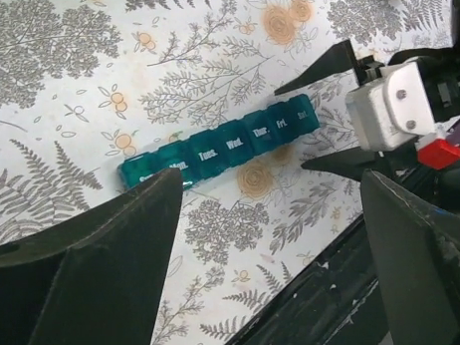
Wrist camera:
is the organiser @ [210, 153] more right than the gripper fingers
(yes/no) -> no
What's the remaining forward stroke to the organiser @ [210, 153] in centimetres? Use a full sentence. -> Projected onto the approach axis, the distance from the fingertips to the organiser @ [210, 153] comes to 12.0 cm.
